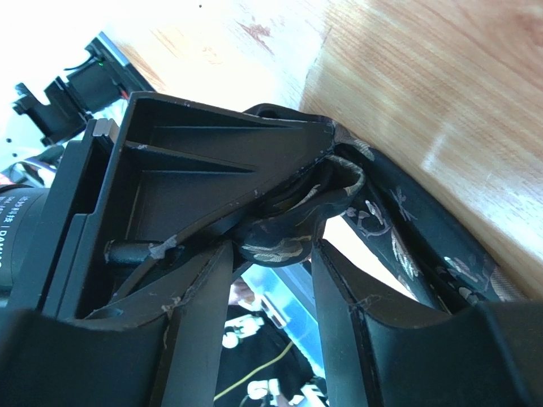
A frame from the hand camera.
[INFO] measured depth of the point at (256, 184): 5.3 inches
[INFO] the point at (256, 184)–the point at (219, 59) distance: 4.4 inches
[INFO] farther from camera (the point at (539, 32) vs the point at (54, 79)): the point at (54, 79)
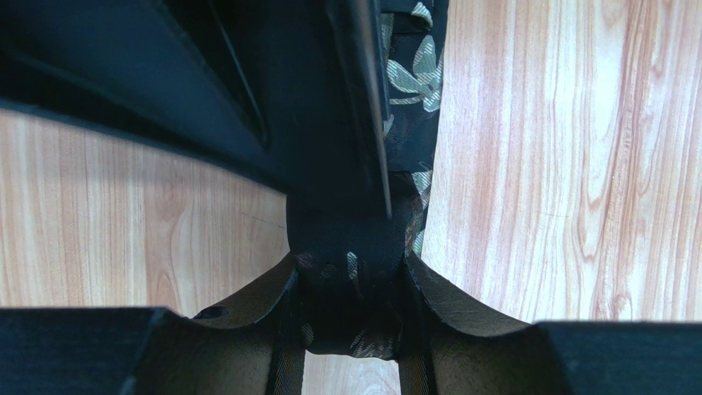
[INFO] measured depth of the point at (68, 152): 6.0 inches
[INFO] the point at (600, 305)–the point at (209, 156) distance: 7.0 inches
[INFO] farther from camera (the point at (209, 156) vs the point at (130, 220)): the point at (130, 220)
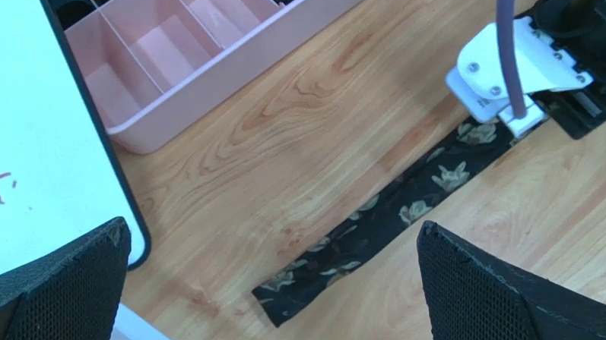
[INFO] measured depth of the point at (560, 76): 12.7 inches
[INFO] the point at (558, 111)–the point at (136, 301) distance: 13.9 inches
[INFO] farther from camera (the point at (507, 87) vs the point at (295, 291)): the point at (295, 291)
